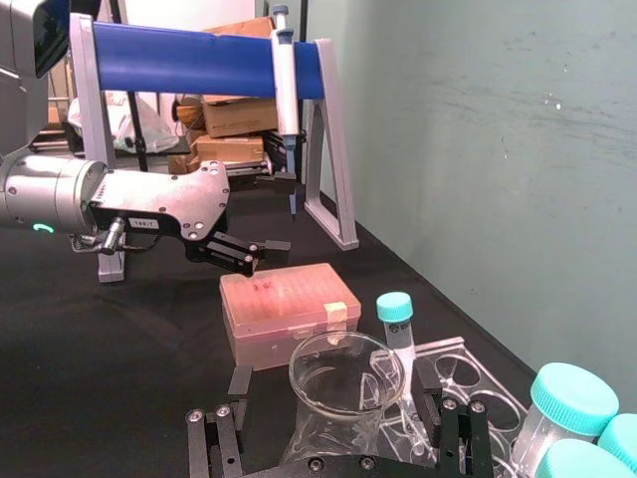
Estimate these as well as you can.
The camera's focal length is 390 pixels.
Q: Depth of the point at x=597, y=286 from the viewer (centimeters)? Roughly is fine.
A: 66
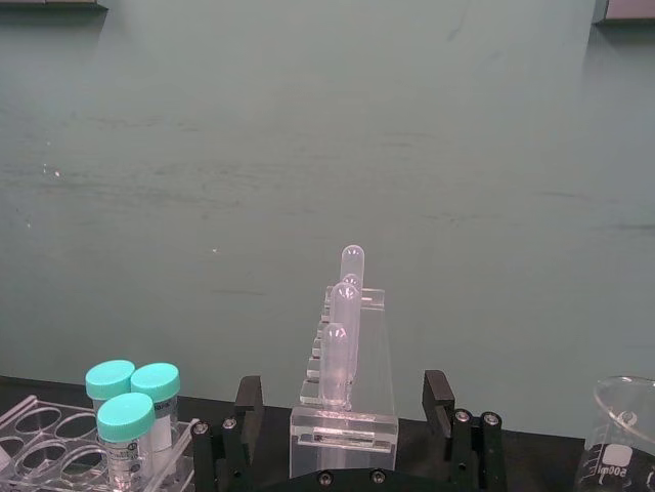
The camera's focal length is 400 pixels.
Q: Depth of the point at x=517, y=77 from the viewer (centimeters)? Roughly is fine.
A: 64
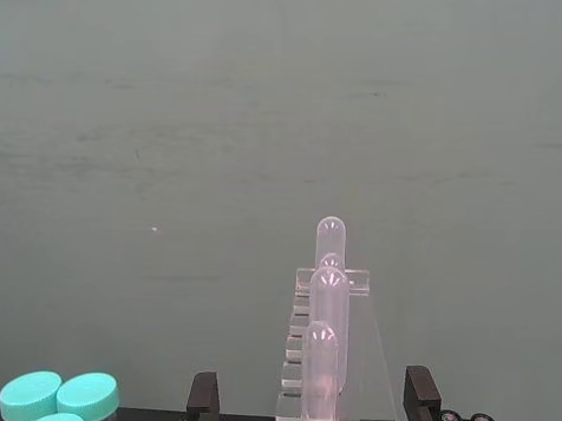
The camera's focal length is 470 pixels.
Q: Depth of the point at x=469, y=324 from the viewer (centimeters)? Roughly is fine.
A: 76
